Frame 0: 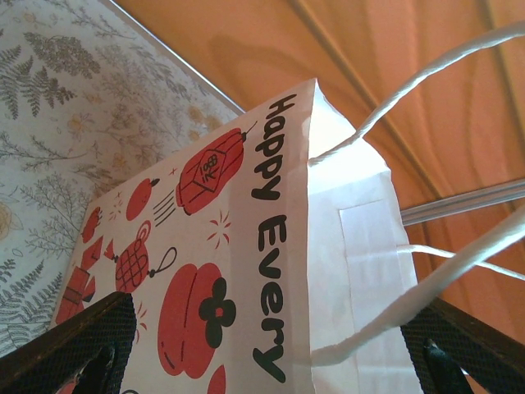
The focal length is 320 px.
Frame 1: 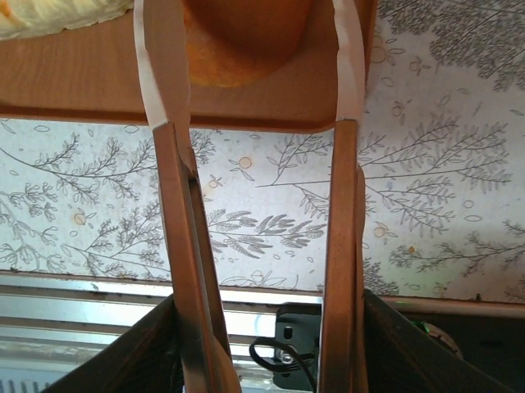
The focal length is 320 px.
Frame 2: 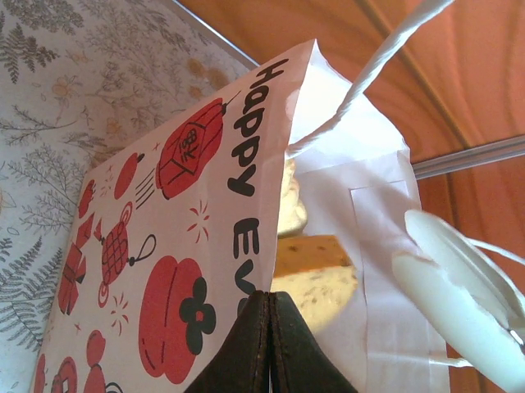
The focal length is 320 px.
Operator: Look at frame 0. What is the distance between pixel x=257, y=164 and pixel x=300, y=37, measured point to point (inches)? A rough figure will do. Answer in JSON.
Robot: {"estimate_in": 16}
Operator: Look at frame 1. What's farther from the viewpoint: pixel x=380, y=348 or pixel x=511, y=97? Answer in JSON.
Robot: {"estimate": "pixel x=511, y=97"}
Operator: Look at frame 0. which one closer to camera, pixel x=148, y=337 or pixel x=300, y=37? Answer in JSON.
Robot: {"estimate": "pixel x=148, y=337"}
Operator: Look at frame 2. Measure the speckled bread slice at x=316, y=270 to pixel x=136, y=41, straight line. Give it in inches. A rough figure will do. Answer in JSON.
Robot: {"estimate_in": 14}
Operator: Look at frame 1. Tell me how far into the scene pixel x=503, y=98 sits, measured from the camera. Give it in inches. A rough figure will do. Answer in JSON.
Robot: {"estimate_in": 8}
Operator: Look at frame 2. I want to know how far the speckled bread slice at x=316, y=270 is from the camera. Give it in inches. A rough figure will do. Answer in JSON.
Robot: {"estimate_in": 7}
